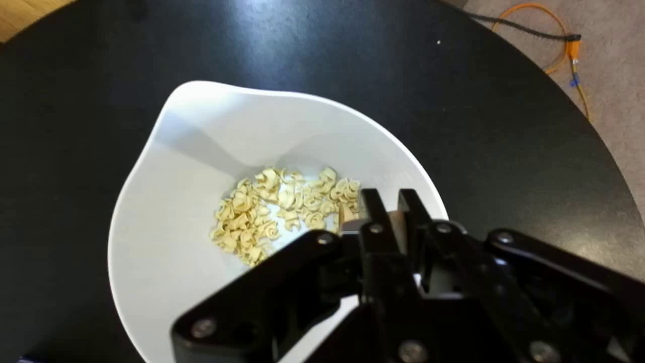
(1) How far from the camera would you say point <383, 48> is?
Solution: 45.9 cm
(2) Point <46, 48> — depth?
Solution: 44.8 cm
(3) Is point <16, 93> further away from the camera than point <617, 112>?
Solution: No
